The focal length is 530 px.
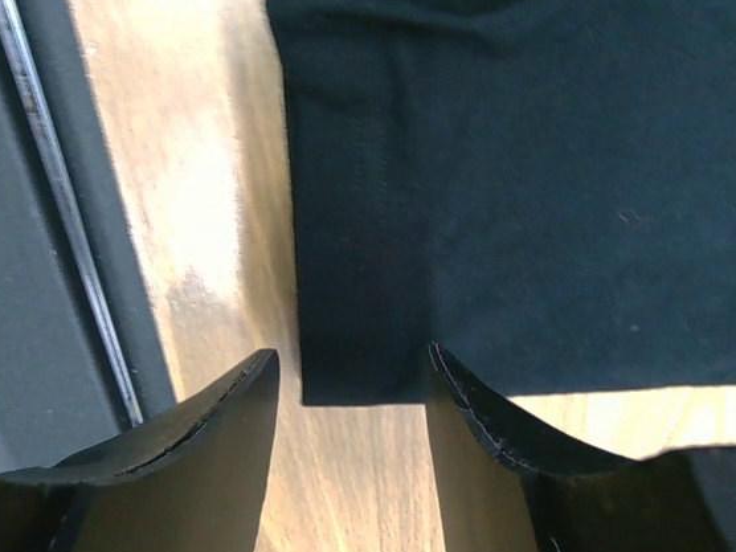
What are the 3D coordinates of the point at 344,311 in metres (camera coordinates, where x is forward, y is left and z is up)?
(0.158, 0.007, -0.011)

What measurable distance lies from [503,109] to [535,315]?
6.4cm

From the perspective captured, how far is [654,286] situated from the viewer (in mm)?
161

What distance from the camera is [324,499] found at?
0.635ft

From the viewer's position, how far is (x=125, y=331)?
163mm

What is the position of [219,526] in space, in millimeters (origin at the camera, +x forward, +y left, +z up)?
(89, 26, -43)

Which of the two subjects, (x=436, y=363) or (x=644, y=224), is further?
(x=644, y=224)

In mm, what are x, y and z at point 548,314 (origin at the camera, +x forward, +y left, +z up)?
(163, -56, -12)

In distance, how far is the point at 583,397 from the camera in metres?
0.18

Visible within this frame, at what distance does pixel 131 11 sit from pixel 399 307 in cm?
10.4

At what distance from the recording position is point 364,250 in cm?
15.1

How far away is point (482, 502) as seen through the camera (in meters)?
0.07

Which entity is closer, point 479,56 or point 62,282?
point 479,56

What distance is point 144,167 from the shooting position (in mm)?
142

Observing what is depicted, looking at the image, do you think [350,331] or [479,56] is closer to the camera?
[479,56]

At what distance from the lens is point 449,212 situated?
14.6 centimetres

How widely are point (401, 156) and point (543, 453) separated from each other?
88mm

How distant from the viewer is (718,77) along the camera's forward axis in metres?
0.13

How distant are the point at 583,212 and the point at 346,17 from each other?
0.08 m

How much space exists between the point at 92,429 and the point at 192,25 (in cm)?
13.3

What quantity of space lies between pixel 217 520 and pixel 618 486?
71 mm
